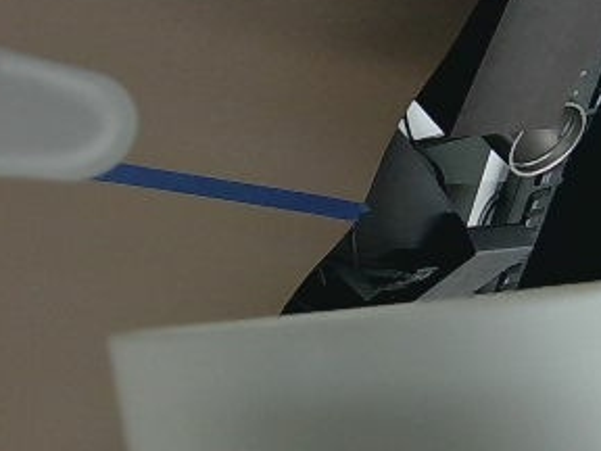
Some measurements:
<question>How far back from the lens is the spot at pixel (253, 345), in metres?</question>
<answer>I'd say 0.12 metres.</answer>
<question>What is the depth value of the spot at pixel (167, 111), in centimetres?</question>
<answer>It's about 37 centimetres away.</answer>
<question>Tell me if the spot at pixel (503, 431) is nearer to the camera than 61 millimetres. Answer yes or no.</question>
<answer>No</answer>
